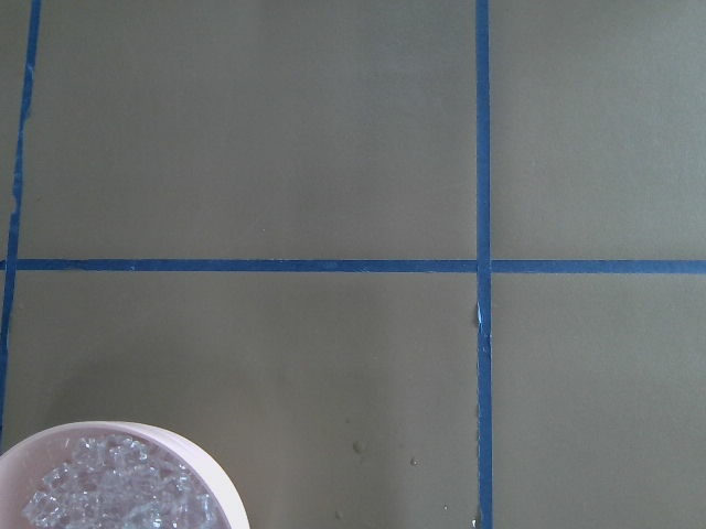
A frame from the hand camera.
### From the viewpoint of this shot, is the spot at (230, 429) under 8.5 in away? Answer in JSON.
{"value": false}

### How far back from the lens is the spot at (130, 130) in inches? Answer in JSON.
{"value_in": 17.6}

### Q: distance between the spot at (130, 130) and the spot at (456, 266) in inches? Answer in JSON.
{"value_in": 12.0}

